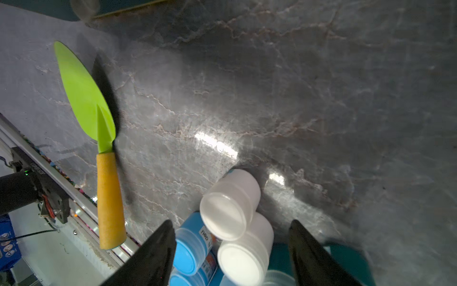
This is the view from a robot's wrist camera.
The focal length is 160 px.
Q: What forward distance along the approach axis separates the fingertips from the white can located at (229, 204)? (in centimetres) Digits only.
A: 0.8
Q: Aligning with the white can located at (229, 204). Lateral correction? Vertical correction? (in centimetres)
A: left by 0.0, up by 1.2
